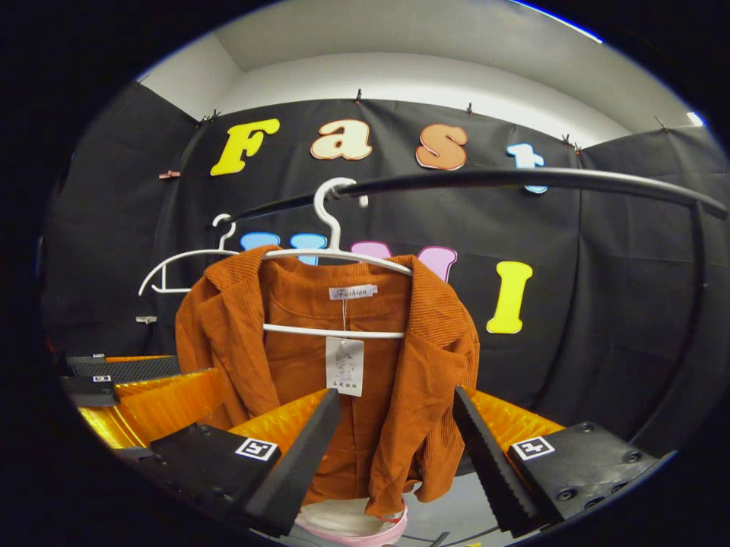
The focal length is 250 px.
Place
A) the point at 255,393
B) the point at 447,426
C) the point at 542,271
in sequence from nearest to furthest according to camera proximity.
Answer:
1. the point at 255,393
2. the point at 447,426
3. the point at 542,271

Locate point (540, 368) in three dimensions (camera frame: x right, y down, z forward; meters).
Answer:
(0.734, 0.466, 0.764)

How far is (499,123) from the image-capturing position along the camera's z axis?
2.717 ft

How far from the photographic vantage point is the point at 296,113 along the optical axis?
81.1 cm

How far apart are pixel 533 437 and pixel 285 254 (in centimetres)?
26.1

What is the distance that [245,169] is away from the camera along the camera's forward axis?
0.81 meters

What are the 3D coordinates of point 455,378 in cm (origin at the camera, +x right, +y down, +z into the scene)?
(10.5, 14.3, 25.1)

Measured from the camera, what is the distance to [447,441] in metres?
0.25

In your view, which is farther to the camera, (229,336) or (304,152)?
(304,152)

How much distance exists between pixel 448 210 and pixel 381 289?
0.65m

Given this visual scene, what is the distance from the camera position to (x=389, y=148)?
0.81 metres

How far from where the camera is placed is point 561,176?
12.1cm

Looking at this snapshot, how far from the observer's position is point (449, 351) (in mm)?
266

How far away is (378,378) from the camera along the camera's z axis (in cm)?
27.7

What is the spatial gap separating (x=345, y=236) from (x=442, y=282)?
0.57 meters

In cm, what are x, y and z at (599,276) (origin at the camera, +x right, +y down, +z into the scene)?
(105.8, 0.8, 72.2)

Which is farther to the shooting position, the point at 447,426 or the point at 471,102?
the point at 471,102

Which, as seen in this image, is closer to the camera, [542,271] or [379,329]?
[379,329]

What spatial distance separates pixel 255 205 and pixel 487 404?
931 millimetres

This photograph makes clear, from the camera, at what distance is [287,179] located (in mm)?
812

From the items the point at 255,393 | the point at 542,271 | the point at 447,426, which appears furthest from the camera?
the point at 542,271

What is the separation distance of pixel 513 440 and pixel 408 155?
958 mm

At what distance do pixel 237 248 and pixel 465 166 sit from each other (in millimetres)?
930
